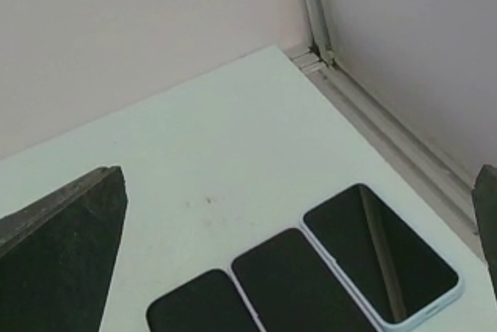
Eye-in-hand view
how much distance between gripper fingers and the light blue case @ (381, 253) 36.4 centimetres
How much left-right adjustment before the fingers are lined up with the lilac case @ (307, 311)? right 0.5 centimetres
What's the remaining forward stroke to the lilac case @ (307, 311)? 9.5 centimetres
